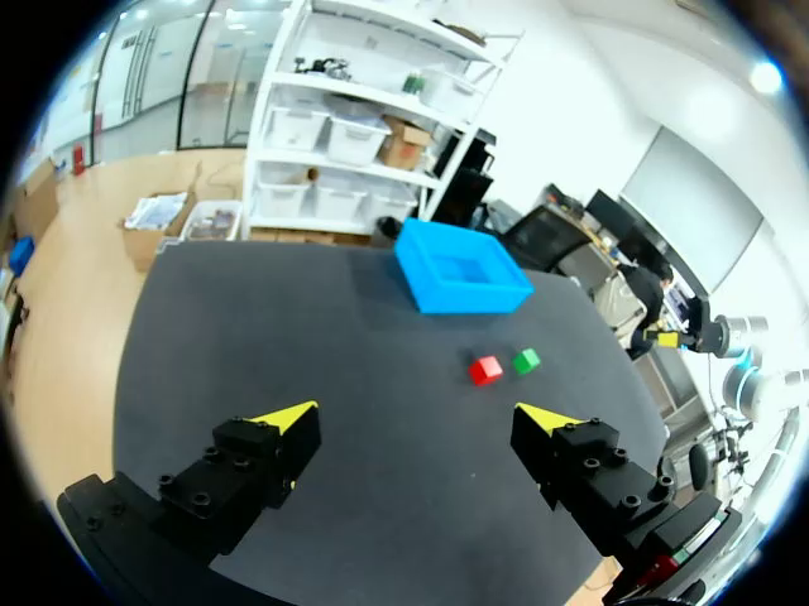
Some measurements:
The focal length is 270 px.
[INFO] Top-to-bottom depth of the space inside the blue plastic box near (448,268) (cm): 6.8
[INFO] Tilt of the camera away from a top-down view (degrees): 49
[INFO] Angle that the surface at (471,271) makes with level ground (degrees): 3
